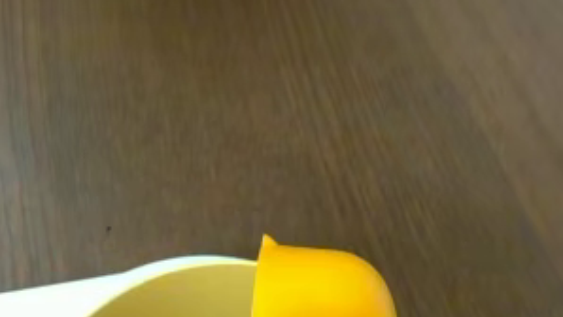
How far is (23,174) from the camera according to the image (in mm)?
301

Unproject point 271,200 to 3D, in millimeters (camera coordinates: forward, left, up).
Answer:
(311, 6, -22)

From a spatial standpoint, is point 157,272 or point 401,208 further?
point 401,208

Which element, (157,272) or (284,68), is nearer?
(157,272)

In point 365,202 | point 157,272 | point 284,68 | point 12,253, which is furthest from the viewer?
point 284,68

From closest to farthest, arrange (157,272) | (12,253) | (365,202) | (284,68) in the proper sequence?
(157,272) < (12,253) < (365,202) < (284,68)

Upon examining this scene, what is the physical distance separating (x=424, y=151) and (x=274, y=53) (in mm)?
108

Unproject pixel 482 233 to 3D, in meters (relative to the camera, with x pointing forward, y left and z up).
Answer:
(0.316, -0.102, -0.038)

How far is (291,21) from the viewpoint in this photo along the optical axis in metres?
0.394

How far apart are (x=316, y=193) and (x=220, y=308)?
0.123 m

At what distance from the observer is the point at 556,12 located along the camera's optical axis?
0.437 metres

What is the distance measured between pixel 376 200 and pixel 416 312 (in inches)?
2.42

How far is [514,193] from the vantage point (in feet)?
1.096

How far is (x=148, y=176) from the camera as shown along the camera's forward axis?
0.310 meters

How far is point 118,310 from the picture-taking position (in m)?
0.182

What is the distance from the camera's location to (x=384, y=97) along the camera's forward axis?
0.365 metres

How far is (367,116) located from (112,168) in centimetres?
14.5

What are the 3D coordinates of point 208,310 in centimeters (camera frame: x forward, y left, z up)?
(20.3, 2.4, -5.1)

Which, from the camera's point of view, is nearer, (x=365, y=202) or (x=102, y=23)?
(x=365, y=202)

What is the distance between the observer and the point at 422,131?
35.3 centimetres

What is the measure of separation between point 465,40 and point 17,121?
0.280 metres

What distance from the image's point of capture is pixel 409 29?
1.330 feet

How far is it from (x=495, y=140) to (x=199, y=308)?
0.223 m
